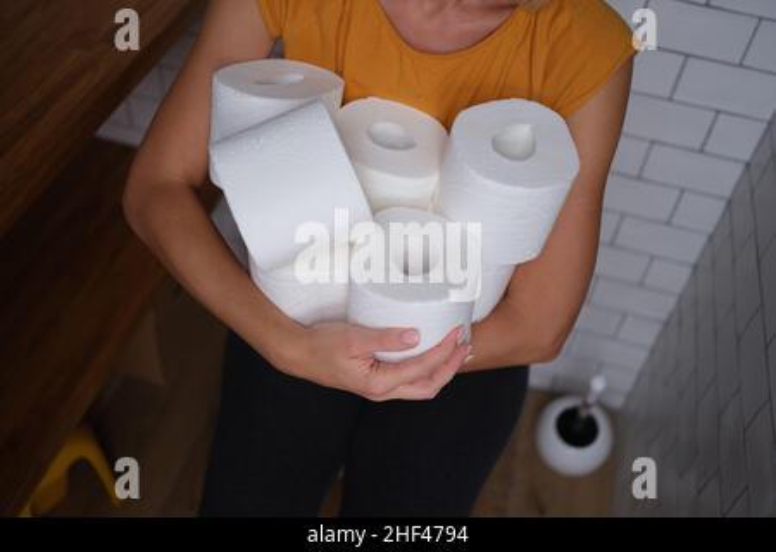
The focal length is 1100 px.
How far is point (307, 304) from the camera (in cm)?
98.9
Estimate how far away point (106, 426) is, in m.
1.661
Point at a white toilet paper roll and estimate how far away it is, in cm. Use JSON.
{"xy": [288, 183], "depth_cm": 89.9}
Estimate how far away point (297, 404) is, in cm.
117.6
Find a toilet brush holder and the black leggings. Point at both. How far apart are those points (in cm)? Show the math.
Toilet brush holder: pixel (575, 433), depth ≈ 167.3 cm
Black leggings: pixel (356, 439), depth ≈ 120.7 cm
Difference across the image ≈ 32.5 cm
Depth difference = 167.3 − 120.7 = 46.6 cm
Straight-line distance = √(difference across the image² + depth difference²) = √(32.5² + 46.6²) = 56.8 cm
